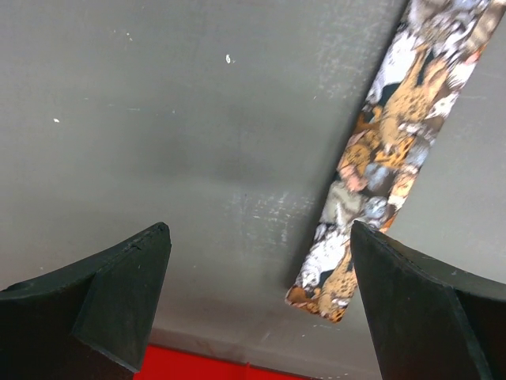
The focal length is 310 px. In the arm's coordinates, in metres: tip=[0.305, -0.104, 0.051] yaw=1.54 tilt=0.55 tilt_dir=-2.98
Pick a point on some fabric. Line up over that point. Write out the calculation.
Fabric: pixel (441, 37)
Where the gripper would land: (267, 201)
Gap right in the image ≈ 0.083 m
Gap up in the image ≈ 0.088 m
Image right, in the arm's axes = (cos(yaw), sin(yaw)) = (cos(1.54), sin(1.54)) = (0.031, 1.000)
Image up, in the arm's axes = (-sin(yaw), cos(yaw)) = (-1.000, 0.031)
Move = gap right × image right + gap up × image up = 0.083 × (0.031, 1.000) + 0.088 × (-1.000, 0.031) = (-0.085, 0.086) m
Goal = tip + move = (0.305, -0.104) + (-0.085, 0.086) = (0.220, -0.018) m
Distance to move = √((-0.085)² + 0.086²) = 0.121 m
Already lined up (within 0.02 m)? 0.121 ≥ 0.02, so no
